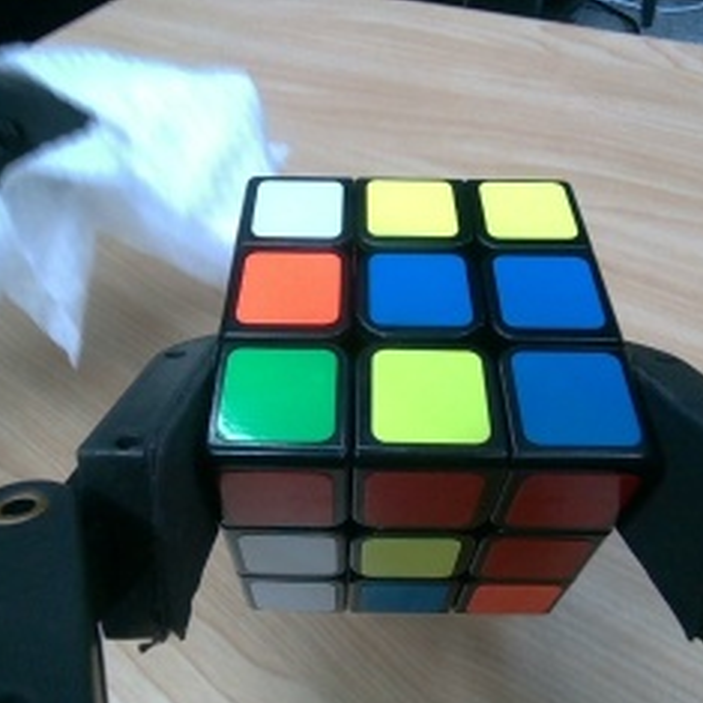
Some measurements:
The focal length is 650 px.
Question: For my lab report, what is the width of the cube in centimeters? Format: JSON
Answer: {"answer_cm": 4.8}

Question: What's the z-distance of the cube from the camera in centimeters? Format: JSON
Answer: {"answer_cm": 7.4}

